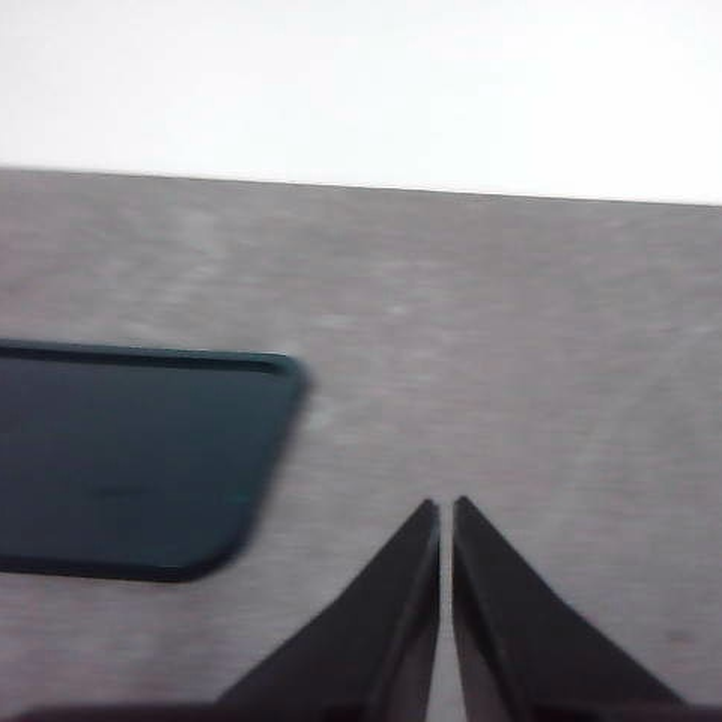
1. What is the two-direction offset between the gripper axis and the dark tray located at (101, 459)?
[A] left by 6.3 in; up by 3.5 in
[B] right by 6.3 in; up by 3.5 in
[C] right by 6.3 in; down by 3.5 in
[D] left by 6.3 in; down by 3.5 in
[D]
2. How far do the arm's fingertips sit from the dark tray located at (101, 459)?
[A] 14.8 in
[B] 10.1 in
[B]
